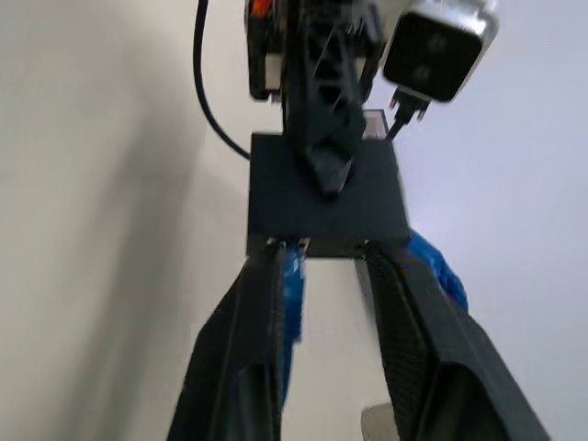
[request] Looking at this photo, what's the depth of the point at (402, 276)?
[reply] Approx. 7.5 cm
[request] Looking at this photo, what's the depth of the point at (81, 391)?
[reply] Approx. 14.0 cm
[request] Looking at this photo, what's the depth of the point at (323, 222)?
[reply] Approx. 10.7 cm
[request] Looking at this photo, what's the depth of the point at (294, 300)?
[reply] Approx. 8.8 cm
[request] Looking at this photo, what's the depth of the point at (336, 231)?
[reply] Approx. 10.6 cm
